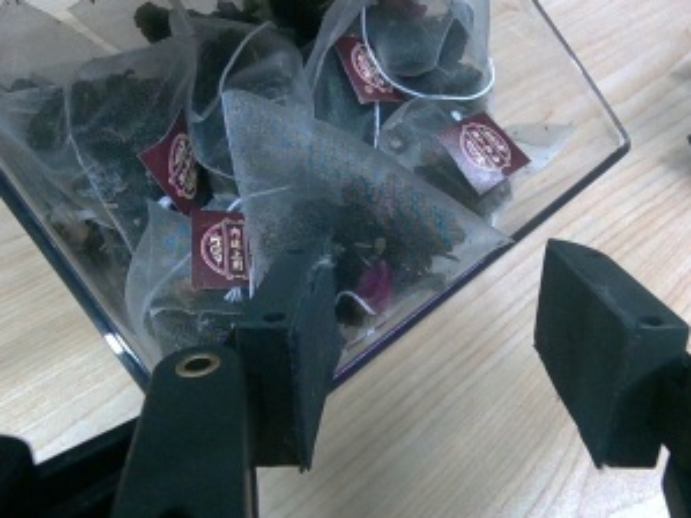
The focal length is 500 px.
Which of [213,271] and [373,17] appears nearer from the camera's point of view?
[213,271]

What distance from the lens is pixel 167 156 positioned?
0.12m

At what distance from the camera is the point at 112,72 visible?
11.6cm

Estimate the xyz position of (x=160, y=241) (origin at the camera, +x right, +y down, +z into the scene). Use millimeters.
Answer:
(-41, -4, 116)

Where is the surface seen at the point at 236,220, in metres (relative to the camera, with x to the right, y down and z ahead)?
(-0.020, -0.007, 0.098)

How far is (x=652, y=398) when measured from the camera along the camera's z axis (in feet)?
0.24

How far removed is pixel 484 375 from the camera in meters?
0.17

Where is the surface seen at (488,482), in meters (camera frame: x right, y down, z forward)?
(0.044, 0.069, 0.150)

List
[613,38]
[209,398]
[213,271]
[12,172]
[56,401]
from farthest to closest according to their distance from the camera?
[613,38] → [56,401] → [12,172] → [213,271] → [209,398]

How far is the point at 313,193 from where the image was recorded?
0.324ft

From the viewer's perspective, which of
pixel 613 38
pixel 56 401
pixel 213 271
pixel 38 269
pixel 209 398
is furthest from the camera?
pixel 613 38

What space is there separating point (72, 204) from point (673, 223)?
22.4 centimetres

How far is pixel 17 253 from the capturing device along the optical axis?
0.21 metres

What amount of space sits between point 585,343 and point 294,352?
5.0 cm

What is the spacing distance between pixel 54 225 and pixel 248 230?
2.05 inches

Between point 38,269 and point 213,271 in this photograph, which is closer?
point 213,271

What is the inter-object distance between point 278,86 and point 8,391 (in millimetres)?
142

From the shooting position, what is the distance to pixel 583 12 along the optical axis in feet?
1.03

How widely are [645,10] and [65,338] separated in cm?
37.7

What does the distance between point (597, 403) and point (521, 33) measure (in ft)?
0.93

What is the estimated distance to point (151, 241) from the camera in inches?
4.55

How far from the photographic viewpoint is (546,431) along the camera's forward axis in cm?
15.8

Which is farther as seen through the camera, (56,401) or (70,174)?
(56,401)
